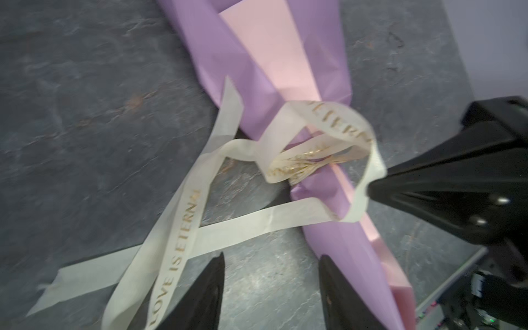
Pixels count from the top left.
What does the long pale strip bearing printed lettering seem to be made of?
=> It seems to be made of a smooth fabric, such as satin.
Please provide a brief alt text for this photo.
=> A cream ribbon printed with lettering lies beside purple and pink wrapping, with black gripper parts in view.
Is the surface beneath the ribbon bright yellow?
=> No, the surface beneath the ribbon is dark grey.
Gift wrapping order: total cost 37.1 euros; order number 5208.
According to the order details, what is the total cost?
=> The total cost is 37.1 euros.
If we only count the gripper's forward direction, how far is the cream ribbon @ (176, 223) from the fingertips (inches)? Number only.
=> 3.3
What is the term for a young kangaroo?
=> A joey
